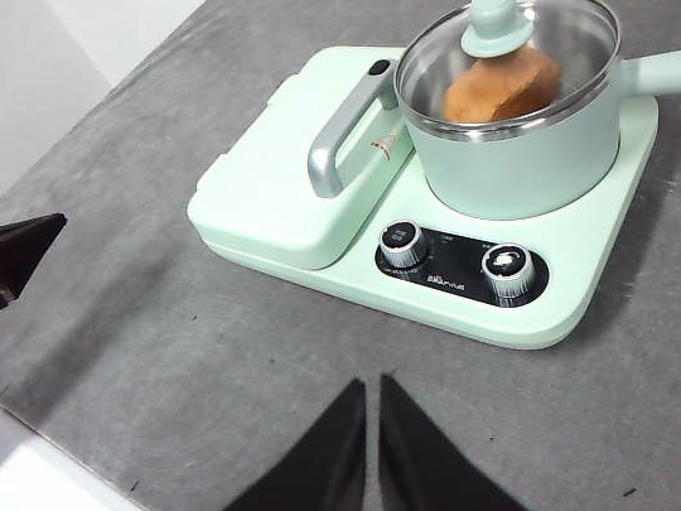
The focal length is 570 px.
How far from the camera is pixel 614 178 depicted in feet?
1.338

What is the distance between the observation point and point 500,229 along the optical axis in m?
0.418

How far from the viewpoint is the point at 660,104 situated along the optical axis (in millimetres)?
509

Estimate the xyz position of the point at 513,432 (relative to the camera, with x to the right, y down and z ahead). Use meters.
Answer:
(0.116, 0.119, 0.376)

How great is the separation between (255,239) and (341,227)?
0.074m

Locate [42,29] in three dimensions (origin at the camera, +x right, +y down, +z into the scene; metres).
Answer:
(-0.760, -0.577, 1.505)

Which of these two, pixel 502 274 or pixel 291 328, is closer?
pixel 502 274

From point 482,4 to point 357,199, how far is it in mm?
167

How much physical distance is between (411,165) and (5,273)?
35.3 cm

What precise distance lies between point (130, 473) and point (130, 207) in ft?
1.166

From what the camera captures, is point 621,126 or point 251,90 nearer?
point 621,126

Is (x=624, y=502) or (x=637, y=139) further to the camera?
(x=637, y=139)

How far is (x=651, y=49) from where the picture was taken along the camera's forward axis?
21.98 inches

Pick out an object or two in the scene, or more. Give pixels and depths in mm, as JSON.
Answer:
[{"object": "steamer", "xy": [517, 149], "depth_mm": 367}, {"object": "lid", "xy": [498, 35], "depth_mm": 376}, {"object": "orange-brown potato", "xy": [501, 86], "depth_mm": 396}]

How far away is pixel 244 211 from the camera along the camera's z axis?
0.488 m

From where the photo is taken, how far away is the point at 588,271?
36.9 centimetres

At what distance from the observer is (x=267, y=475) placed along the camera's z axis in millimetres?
83

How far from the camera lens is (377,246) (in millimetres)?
447
